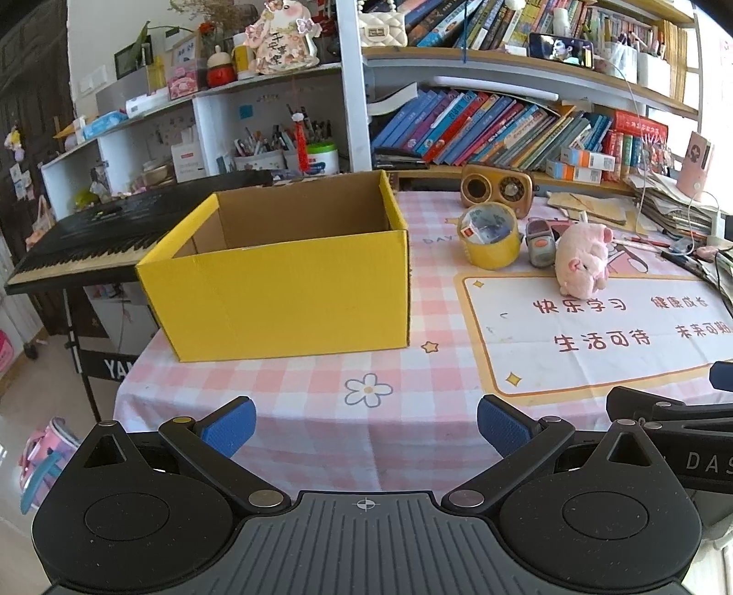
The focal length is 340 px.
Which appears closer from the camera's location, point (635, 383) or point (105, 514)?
point (105, 514)

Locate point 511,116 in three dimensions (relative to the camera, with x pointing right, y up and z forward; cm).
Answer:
(34.0, 47.3, 65.6)

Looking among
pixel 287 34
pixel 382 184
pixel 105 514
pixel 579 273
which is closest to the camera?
pixel 105 514

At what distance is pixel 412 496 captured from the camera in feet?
0.199

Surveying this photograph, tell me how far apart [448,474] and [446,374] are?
0.092 metres

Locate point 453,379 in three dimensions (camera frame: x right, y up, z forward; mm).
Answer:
(73, -53, 283)

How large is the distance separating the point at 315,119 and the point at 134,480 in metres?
1.005

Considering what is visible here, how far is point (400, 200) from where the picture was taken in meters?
0.656

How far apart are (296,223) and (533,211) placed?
459 millimetres

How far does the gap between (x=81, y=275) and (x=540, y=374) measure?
0.845 m

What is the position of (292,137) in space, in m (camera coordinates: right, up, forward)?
(-0.209, 0.497, 0.840)

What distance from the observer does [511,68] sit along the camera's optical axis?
58.8 cm

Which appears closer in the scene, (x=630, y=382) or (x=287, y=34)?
(x=630, y=382)

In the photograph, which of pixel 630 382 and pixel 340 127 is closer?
pixel 630 382

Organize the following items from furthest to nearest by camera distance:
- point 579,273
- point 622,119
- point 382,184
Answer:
1. point 622,119
2. point 382,184
3. point 579,273

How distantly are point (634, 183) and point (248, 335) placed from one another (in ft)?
2.736

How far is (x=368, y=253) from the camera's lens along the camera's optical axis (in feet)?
0.837

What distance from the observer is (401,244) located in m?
0.252

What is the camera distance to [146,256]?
0.260 m

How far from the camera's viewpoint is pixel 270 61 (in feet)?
1.797

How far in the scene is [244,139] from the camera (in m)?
0.876

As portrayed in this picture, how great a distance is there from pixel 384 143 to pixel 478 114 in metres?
0.237

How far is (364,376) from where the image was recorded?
293mm
